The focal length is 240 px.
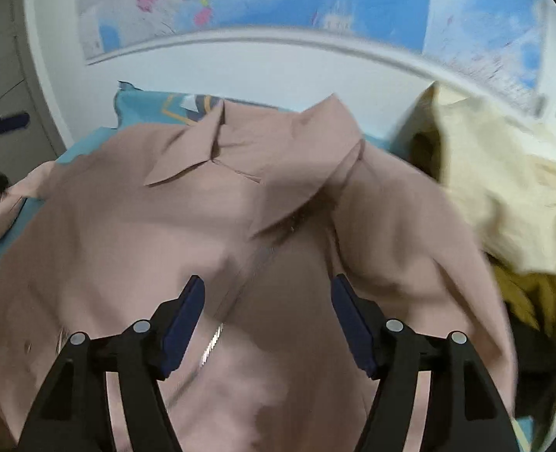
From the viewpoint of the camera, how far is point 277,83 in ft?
0.86

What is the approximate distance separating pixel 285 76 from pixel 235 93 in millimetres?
86

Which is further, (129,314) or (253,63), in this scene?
(253,63)

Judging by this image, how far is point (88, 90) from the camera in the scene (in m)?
0.47

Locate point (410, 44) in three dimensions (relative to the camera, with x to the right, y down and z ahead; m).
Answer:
(0.132, -0.175, 0.155)

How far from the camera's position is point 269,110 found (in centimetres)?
27.0

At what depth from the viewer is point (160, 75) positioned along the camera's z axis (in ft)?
1.09

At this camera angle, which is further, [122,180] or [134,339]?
[122,180]

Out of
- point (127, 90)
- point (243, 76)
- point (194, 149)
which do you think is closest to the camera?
point (194, 149)

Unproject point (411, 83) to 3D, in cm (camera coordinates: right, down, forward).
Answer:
(13.9, -14.4, 18.4)

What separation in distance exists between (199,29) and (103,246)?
30.8 centimetres

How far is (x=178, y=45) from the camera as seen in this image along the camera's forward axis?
0.894ft

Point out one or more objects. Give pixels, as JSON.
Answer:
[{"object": "cream garment", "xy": [498, 186]}, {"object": "large pink collared garment", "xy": [204, 240]}]

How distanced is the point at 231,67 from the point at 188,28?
0.333ft

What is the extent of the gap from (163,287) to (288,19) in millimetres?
289

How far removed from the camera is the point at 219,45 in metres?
0.25

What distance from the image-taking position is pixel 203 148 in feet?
0.74

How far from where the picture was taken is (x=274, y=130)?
255 mm
